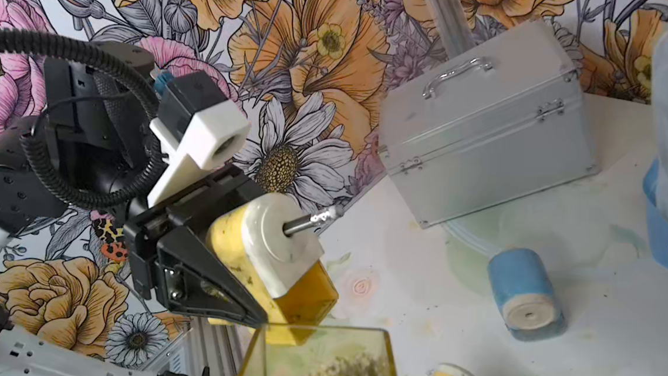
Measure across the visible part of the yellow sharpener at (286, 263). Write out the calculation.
True size ≈ 5.3 cm
Edge pixels: (247, 288), (319, 243)
Apparent size = √((319 - 247)² + (288 - 243)²) = 85 px
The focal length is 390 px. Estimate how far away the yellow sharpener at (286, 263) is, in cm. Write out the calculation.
Distance from the camera = focal length × true size / apparent size = 390 × 5.3 / 85 = 24.3 cm
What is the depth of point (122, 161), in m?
0.313
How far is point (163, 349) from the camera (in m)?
0.843
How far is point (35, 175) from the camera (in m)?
0.291
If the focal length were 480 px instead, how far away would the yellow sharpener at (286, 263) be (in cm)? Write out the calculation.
Distance from the camera = focal length × true size / apparent size = 480 × 5.3 / 85 = 29.9 cm
